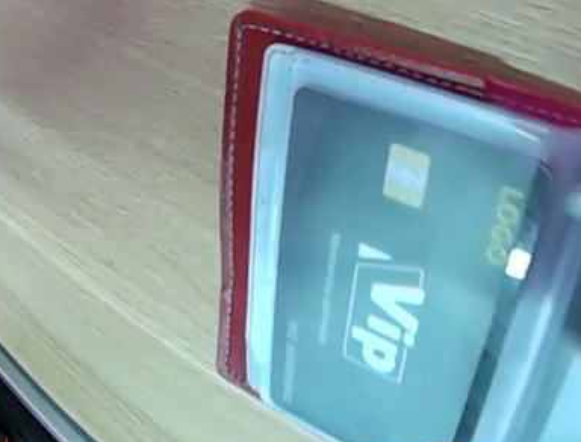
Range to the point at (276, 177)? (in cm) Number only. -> 14.1
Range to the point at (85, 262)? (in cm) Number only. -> 22.3
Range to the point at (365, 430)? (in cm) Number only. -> 15.1
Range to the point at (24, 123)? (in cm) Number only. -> 22.3
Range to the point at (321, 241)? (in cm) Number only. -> 13.8
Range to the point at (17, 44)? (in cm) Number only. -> 21.2
